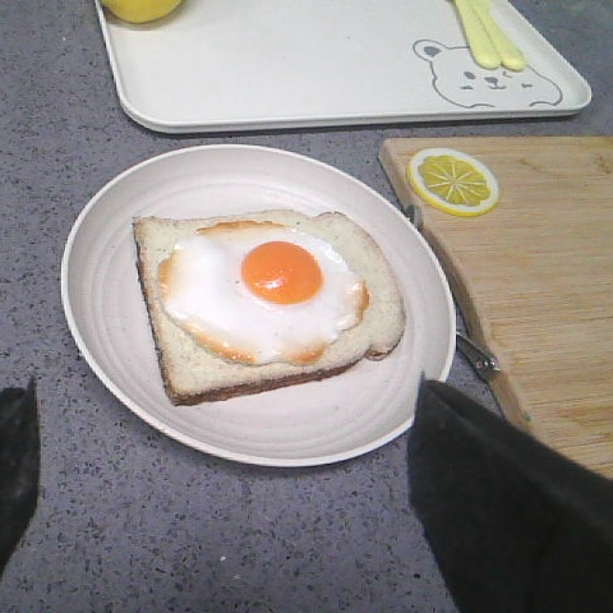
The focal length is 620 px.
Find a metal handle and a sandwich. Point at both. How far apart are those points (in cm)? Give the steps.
Metal handle: at (476, 359), depth ≈ 32.7 cm
Sandwich: at (266, 300), depth ≈ 30.6 cm
Difference in the image plane ≈ 11.5 cm
Depth difference = 32.7 - 30.6 = 2.1 cm
Straight-line distance = √(difference in the image plane² + depth difference²) = √(11.5² + 2.1²) = 11.7 cm
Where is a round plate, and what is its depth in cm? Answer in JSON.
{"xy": [113, 230], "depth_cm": 33.8}
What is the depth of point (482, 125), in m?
0.476
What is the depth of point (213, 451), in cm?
25.9
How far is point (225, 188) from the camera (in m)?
0.376
